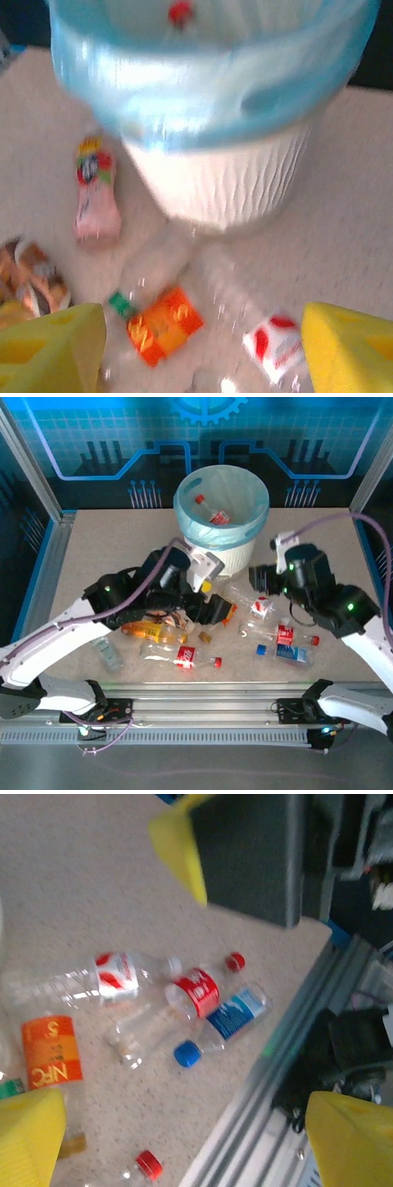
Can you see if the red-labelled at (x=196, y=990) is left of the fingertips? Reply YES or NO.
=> NO
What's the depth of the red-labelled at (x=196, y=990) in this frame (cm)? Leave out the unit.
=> 42.2
